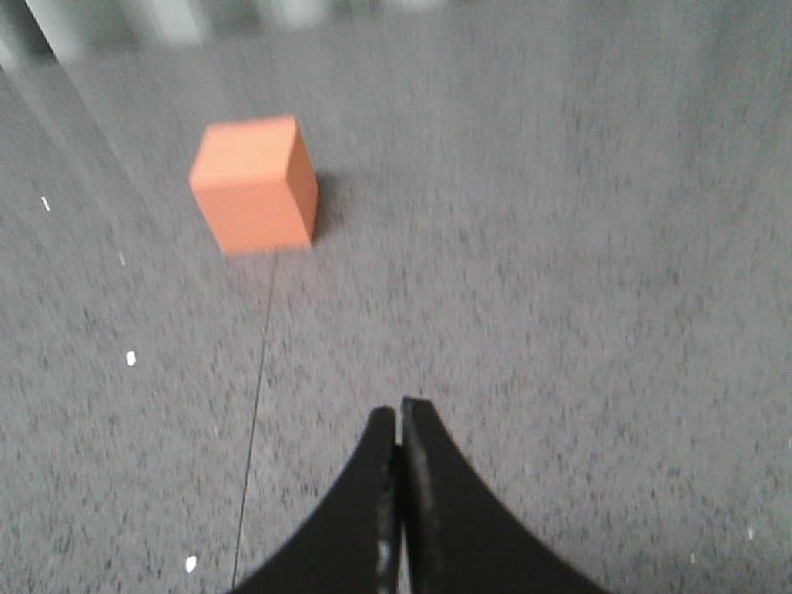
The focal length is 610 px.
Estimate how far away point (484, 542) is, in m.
0.070
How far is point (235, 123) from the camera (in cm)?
51.6
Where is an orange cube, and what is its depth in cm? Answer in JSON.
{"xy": [254, 186], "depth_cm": 36.4}
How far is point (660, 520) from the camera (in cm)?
26.0
